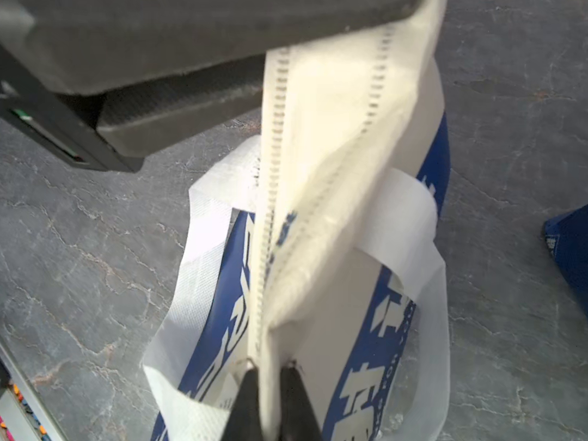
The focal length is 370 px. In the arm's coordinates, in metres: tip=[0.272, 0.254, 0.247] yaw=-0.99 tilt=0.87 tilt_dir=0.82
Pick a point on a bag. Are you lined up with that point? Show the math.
Bag: pixel (305, 287)
Where the gripper would land if lowered vertically: (346, 357)
Offset right in the image ~ 0.014 m, ignoring height (the point only appears left of the landing spot because of the viewpoint)
Offset up in the image ~ 0.022 m
Image right, in the arm's axes = (cos(yaw), sin(yaw)) = (cos(-0.99), sin(-0.99)) = (0.549, -0.836)
Image up, in the arm's axes = (-sin(yaw), cos(yaw)) = (0.836, 0.549)
Move = offset right * image right + offset up * image up = 0.014 * (0.549, -0.836) + 0.022 * (0.836, 0.549) = (0.026, 0.000) m
Goal = tip + move = (0.272, 0.254) + (0.026, 0.000) = (0.298, 0.254) m
Distance to move = sqrt(0.026**2 + 0.000**2) = 0.026 m
Lined up (within 0.02 m)? 0.026 >= 0.02, so no
